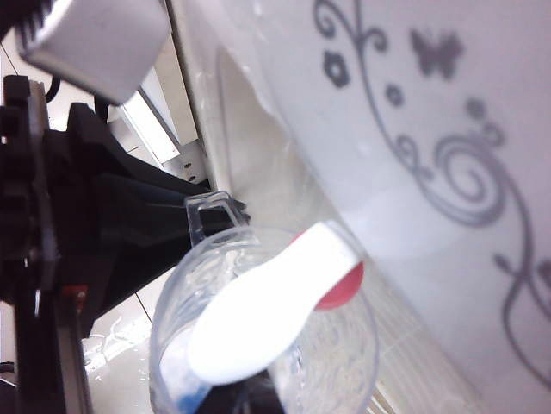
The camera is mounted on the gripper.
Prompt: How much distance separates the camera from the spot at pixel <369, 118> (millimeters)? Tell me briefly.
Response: The z-distance from the camera to the spot at pixel <369, 118> is 62 mm.

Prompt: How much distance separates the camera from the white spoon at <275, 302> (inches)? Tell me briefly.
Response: The white spoon at <275, 302> appears at a camera distance of 4 in.

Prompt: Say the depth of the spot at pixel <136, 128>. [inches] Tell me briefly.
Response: The distance from the camera to the spot at pixel <136, 128> is 16 in.

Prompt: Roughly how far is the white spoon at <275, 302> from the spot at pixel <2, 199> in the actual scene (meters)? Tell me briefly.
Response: distance from the white spoon at <275, 302> to the spot at pixel <2, 199> is roughly 0.09 m

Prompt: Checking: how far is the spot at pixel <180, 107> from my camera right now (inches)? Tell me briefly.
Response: In camera coordinates, the spot at pixel <180, 107> has a depth of 14 in.

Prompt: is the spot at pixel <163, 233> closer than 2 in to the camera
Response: nope

